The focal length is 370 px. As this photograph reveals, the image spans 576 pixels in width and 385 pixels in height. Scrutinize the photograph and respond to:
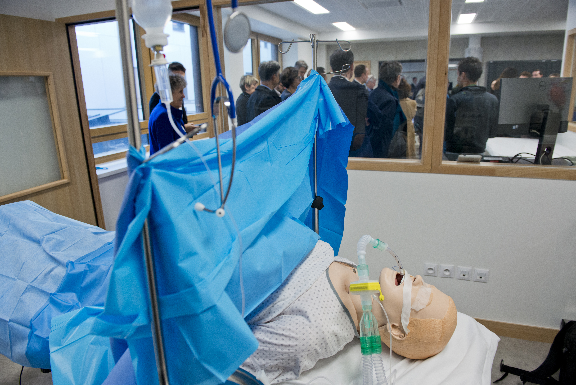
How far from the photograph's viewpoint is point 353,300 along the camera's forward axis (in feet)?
4.39

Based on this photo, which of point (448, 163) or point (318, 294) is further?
point (448, 163)

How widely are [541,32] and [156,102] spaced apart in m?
2.31

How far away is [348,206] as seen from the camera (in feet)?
7.60

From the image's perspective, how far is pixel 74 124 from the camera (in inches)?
110

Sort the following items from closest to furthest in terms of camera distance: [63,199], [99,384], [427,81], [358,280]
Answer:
[99,384] < [358,280] < [427,81] < [63,199]

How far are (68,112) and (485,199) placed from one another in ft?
9.60

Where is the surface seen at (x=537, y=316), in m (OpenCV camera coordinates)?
(1.42, 0.70, 2.08)

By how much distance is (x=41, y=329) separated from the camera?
130cm

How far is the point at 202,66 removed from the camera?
256cm

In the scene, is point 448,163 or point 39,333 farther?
point 448,163

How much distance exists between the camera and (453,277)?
7.14ft

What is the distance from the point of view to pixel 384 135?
7.55ft

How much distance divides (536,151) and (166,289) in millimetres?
2115

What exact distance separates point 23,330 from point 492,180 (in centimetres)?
226

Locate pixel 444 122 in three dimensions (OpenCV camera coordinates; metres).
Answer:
(0.90, -0.40, 2.11)

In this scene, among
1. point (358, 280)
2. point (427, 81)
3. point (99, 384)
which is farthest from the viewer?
point (427, 81)

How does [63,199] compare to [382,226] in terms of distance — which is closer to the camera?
[382,226]

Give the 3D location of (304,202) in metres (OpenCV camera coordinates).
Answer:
(0.07, 0.04, 1.45)

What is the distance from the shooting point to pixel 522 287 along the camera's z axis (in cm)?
207

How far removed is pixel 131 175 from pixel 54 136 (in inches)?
98.5

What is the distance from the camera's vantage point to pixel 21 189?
8.05 ft

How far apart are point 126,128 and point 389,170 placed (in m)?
2.89
